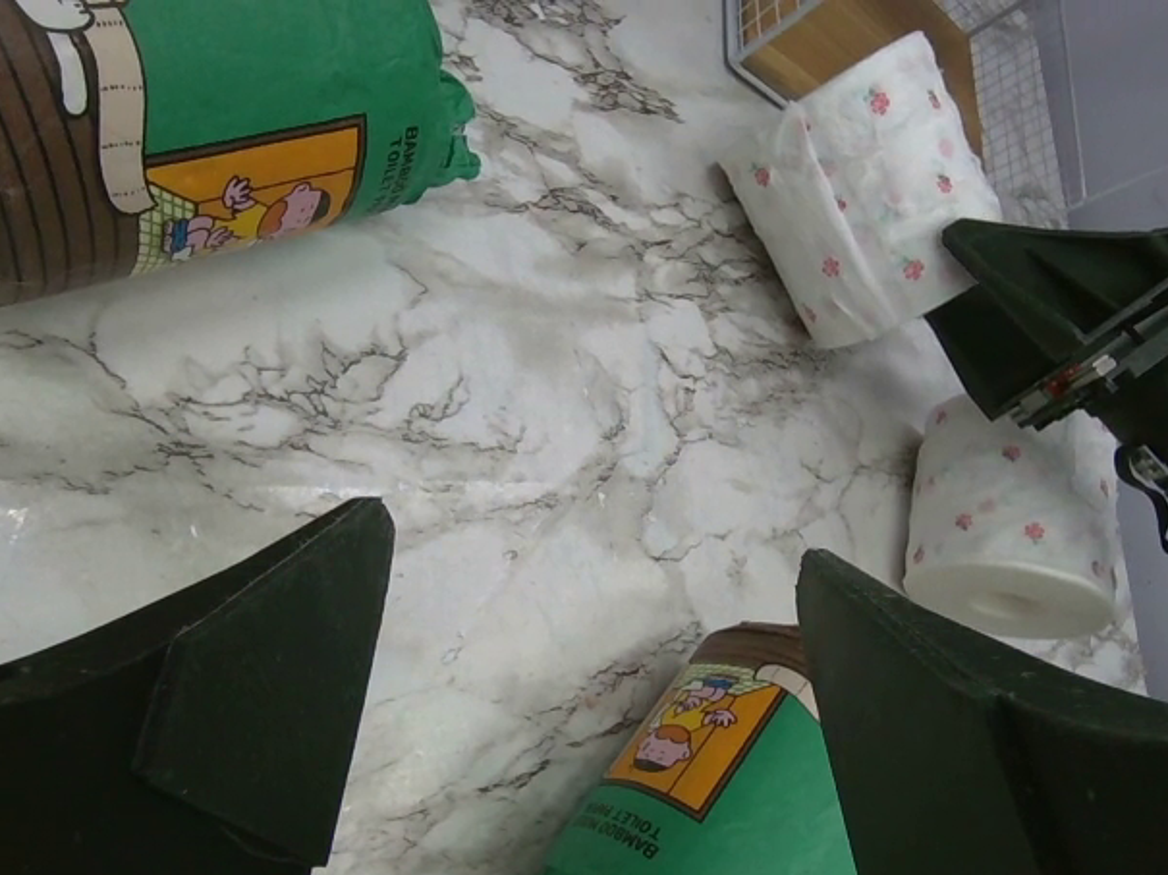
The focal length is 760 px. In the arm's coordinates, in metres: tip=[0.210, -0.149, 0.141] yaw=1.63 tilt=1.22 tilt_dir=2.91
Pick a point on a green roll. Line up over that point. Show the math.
Green roll: at (713, 821)
Where the gripper would land: (349, 606)
Error right in the image: about 0.088 m
Error up in the image: about -0.065 m
Image right, in the arm's axes = (cos(yaw), sin(yaw)) = (cos(1.63), sin(1.63)) = (-0.059, 0.998)
Image up, in the arm's axes = (-sin(yaw), cos(yaw)) = (-0.998, -0.059)
Move = error right * image right + error up * image up = 0.088 * (-0.059, 0.998) + (-0.065) * (-0.998, -0.059) = (0.060, 0.092) m
Target = tip + move = (0.210, -0.149) + (0.060, 0.092) = (0.270, -0.057) m
Distance to move = sqrt(0.060^2 + 0.092^2) = 0.110 m
Lined up before moving (within 0.02 m)? 0.110 >= 0.02, so no
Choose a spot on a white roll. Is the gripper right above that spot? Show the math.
White roll: at (1012, 532)
Where the gripper would land: (349, 606)
Error right in the image: about 0.316 m
Error up in the image: about 0.047 m
Image right, in the arm's axes = (cos(yaw), sin(yaw)) = (cos(1.63), sin(1.63)) = (-0.059, 0.998)
Image up, in the arm's axes = (-sin(yaw), cos(yaw)) = (-0.998, -0.059)
Move = error right * image right + error up * image up = 0.316 * (-0.059, 0.998) + 0.047 * (-0.998, -0.059) = (-0.066, 0.313) m
Target = tip + move = (0.210, -0.149) + (-0.066, 0.313) = (0.144, 0.164) m
Distance to move = sqrt((-0.066)^2 + 0.313^2) = 0.320 m
Lined up (within 0.02 m)? 0.320 >= 0.02, so no
